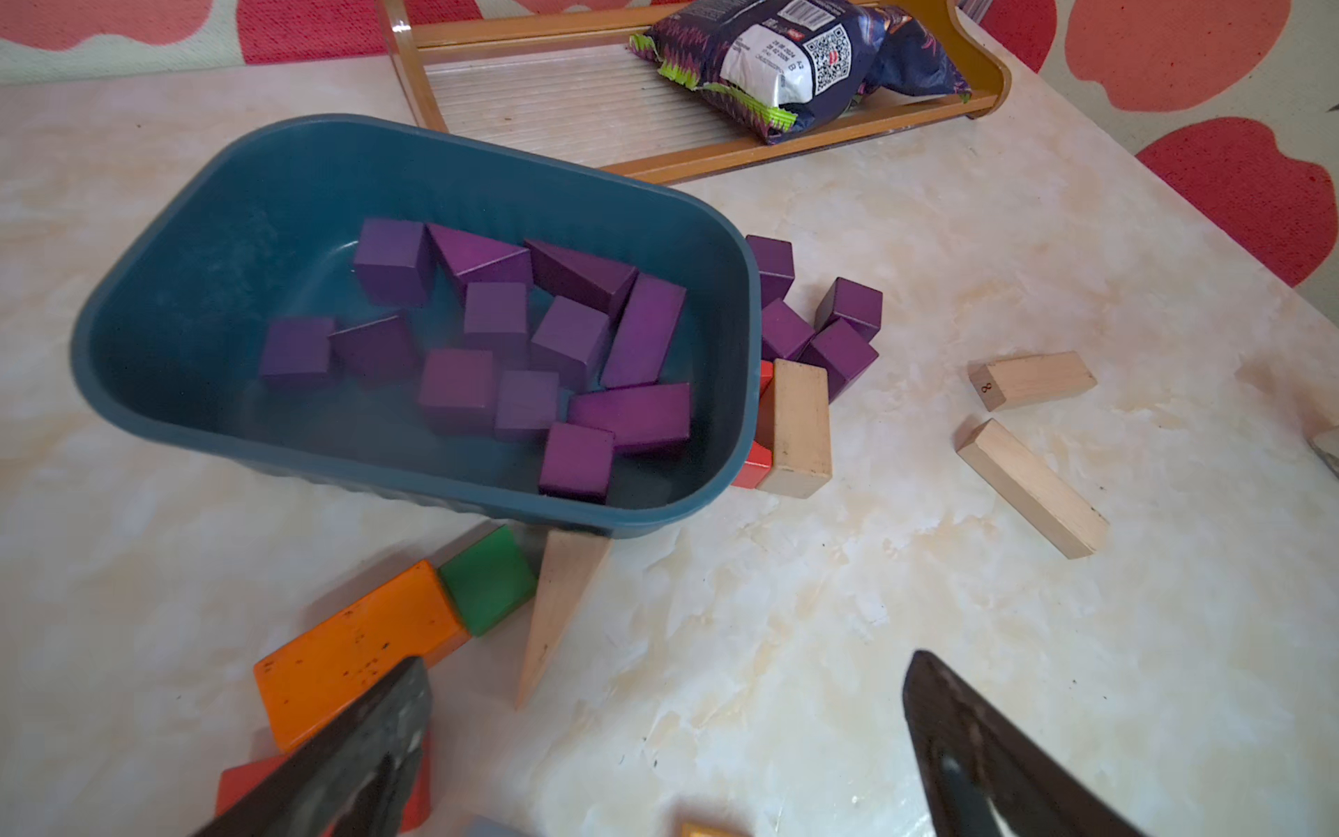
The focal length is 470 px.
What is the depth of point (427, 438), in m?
0.22
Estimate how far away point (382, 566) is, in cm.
19.9
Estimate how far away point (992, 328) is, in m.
0.33
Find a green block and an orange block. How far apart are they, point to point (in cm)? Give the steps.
Green block: pixel (489, 581), depth ≈ 18.9 cm
Orange block: pixel (356, 646), depth ≈ 16.2 cm
Offset in the image plane ≈ 3.8 cm
Depth offset = 18.9 - 16.2 = 2.7 cm
Straight-line distance = √(offset in the image plane² + depth offset²) = √(3.8² + 2.7²) = 4.7 cm
